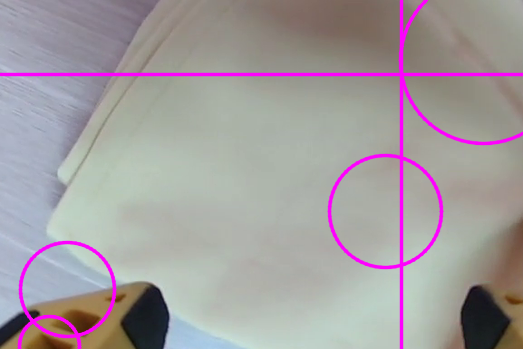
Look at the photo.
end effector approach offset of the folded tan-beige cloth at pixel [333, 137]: 10.6 cm.
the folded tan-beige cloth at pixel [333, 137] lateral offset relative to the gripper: 0.9 cm to the right.
